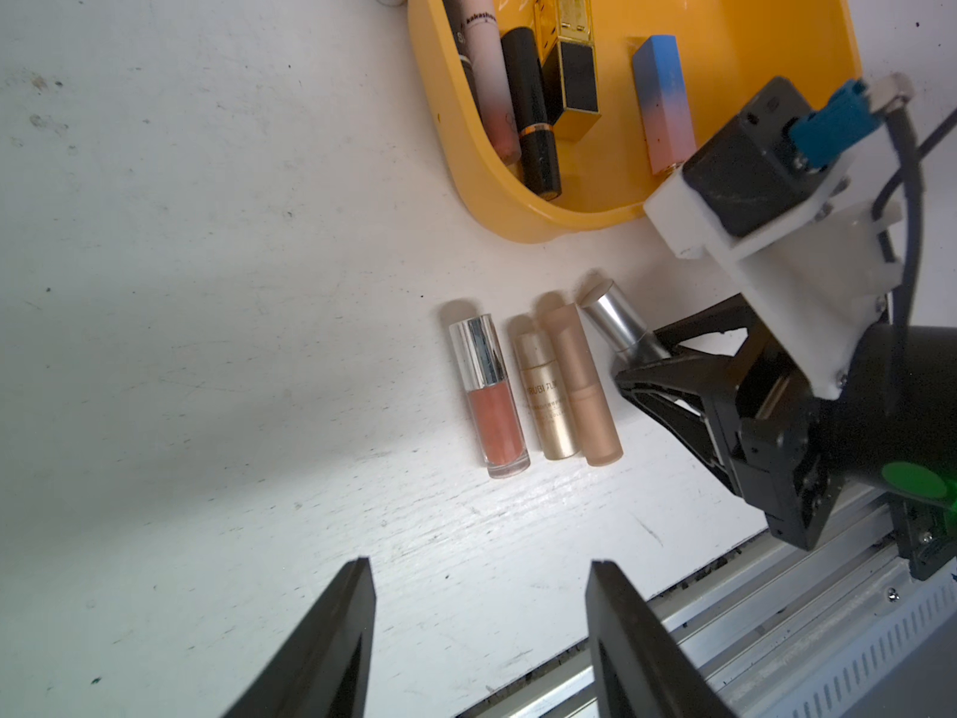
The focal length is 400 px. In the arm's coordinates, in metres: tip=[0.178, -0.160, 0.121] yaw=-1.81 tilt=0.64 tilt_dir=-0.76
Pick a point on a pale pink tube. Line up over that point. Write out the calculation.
Pale pink tube: pixel (480, 23)
Going straight down, the gripper lands at: (417, 479)
Error right in the picture ≈ 0.025 m
Error up in the picture ≈ 0.211 m
Picture right, in the arm's axes = (cos(yaw), sin(yaw)) = (cos(-1.81), sin(-1.81)) = (-0.237, -0.972)
Picture up, in the arm's axes = (-sin(yaw), cos(yaw)) = (0.972, -0.237)
Move = error right · picture right + error up · picture up = 0.025 · (-0.237, -0.972) + 0.211 · (0.972, -0.237) = (0.199, -0.074) m
New position = tip + move = (0.178, -0.160) + (0.199, -0.074) = (0.377, -0.234) m
Distance to move = √(0.199² + (-0.074)²) = 0.212 m
Lined up already (within 0.02 m)? 0.212 ≥ 0.02, so no
